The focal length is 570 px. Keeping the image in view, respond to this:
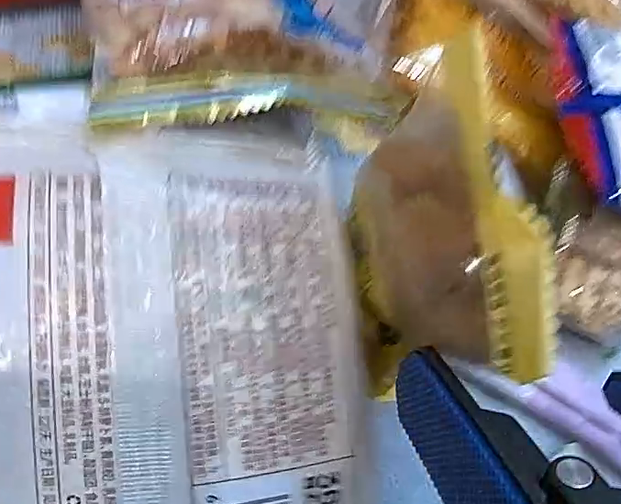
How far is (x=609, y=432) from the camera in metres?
0.214

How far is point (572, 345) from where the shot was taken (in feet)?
0.732

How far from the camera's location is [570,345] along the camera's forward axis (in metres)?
0.223

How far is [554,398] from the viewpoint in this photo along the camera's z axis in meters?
0.205

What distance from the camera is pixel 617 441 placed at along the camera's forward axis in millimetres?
216

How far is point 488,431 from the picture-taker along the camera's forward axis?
9.3 cm

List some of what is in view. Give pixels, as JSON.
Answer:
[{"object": "large white packet", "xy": [150, 399]}]

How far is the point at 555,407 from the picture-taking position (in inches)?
8.04
